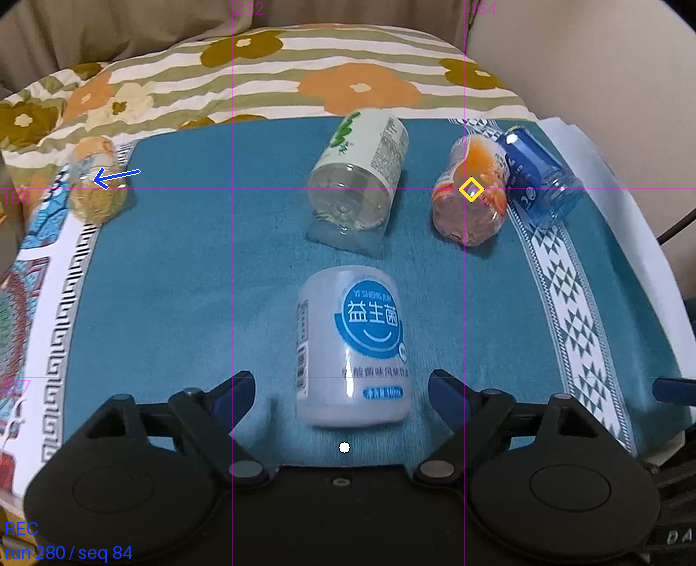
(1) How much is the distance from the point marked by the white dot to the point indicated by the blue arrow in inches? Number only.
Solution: 11.7
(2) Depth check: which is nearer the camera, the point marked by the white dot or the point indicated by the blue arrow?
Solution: point marked by the white dot
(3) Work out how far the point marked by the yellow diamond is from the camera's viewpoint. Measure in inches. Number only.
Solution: 8.0
